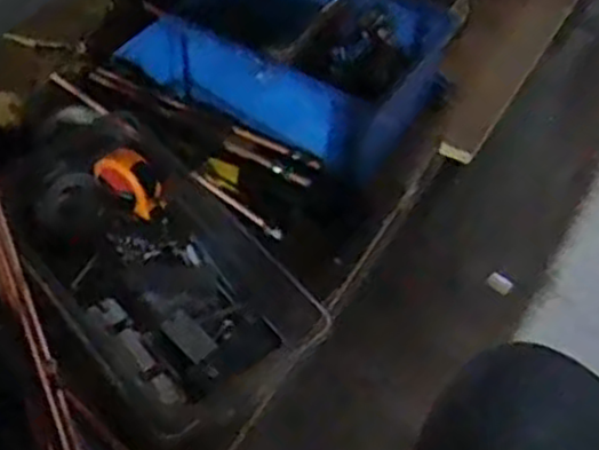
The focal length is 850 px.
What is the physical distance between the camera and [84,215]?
839mm

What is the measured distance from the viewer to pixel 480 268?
1.151m

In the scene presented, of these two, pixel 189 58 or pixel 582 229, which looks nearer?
pixel 189 58

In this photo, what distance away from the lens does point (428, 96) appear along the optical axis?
102.1 centimetres

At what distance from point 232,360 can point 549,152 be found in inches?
28.94

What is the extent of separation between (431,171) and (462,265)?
0.149m

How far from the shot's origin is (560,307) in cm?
116.9

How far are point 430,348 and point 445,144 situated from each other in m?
0.257

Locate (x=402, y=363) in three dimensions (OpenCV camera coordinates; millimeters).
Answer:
(129, 172, 1061)

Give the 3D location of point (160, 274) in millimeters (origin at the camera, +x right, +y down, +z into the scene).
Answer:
(-131, 46, 803)

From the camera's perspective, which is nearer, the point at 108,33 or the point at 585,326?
the point at 108,33

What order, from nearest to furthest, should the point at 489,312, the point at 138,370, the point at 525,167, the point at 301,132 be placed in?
the point at 138,370, the point at 301,132, the point at 489,312, the point at 525,167

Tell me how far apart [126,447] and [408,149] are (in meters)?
0.491

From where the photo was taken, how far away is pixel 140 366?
0.719m

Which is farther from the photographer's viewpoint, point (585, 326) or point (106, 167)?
point (585, 326)

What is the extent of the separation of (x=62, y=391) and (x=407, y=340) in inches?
19.31

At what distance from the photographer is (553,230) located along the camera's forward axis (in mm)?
1234

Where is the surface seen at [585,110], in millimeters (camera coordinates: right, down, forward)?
(481, -192, 1420)

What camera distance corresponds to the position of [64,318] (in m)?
0.702

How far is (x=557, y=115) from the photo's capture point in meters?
1.350

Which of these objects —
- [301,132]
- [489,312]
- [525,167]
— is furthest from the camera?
[525,167]

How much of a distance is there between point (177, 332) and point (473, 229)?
52.6 centimetres

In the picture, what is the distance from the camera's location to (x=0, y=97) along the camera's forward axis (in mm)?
894
